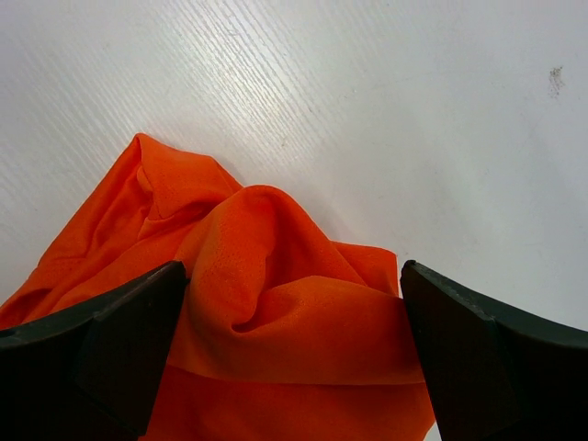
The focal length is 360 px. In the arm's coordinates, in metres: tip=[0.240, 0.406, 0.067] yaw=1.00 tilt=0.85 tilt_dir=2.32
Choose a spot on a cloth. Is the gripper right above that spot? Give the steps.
Cloth: pixel (292, 348)
Going straight down, the gripper lands at: (290, 269)
Error right in the image ≈ -0.008 m
Error up in the image ≈ -0.022 m
Image right, in the arm's axes = (cos(yaw), sin(yaw)) = (cos(1.00), sin(1.00)) = (0.540, 0.841)
Image up, in the arm's axes = (-sin(yaw), cos(yaw)) = (-0.841, 0.540)
Move = error right × image right + error up × image up = -0.008 × (0.540, 0.841) + (-0.022) × (-0.841, 0.540) = (0.014, -0.019) m
New position = tip + move = (0.240, 0.406) + (0.014, -0.019) = (0.254, 0.387) m
Distance to move = √(0.014² + (-0.019)²) = 0.024 m
Lined up (within 0.02 m)? 0.024 ≥ 0.02, so no
